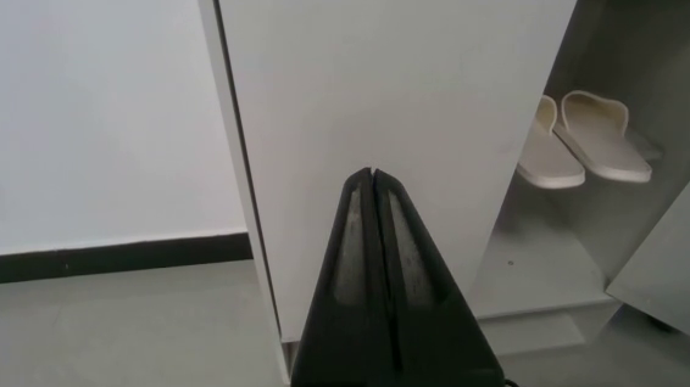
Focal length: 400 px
Looking from the camera, how much further away is point (569, 202) than point (461, 129)? Report lengths in centimetres. Round it. Say it as you would aloud.
Thirty-four centimetres
distance from camera to point (249, 374)? Report lengths in centimetres. Round it. Say it as you would aloud.
Sixty-one centimetres
Range to point (655, 118)? Report lengths in centimetres. Round it. Say it as you would aloud.
Forty-eight centimetres
camera to point (278, 162) distance pls
Report lengths in centimetres. Round it. Say it as you would aloud.
Thirty centimetres
the camera and point (418, 124) more than 20 centimetres apart?
Yes
Please report the distance between the lens and point (647, 292). Report lengths in centimetres. Round it. Say it as you would aloud.
Fifty-one centimetres
How far apart, point to point, are point (461, 129) and point (647, 292)? Report lengths in centimetres. Round it. Say it as you would aloud.
Forty centimetres
